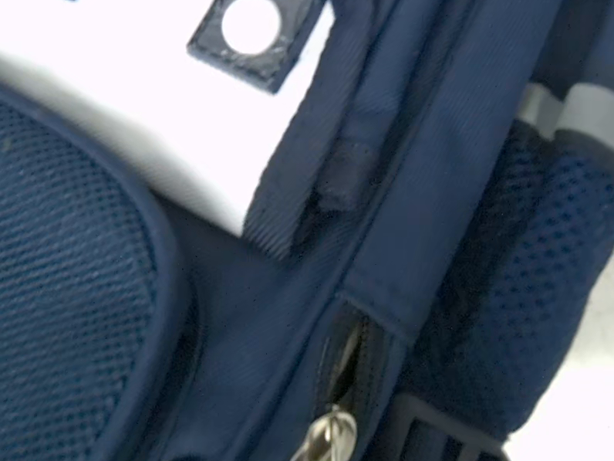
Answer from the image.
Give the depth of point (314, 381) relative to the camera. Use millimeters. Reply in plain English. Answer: Depth: 102 mm.
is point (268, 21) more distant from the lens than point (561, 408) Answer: No.
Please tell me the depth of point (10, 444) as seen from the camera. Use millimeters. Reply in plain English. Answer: Maybe 100 mm.
